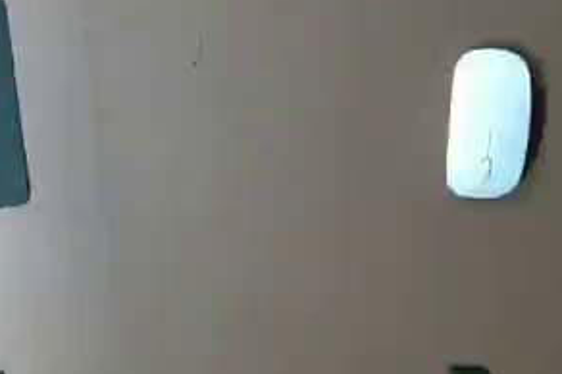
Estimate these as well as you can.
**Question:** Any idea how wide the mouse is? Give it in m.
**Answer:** 0.060 m

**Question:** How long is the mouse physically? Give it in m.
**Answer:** 0.111 m

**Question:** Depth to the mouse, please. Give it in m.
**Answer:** 0.535 m

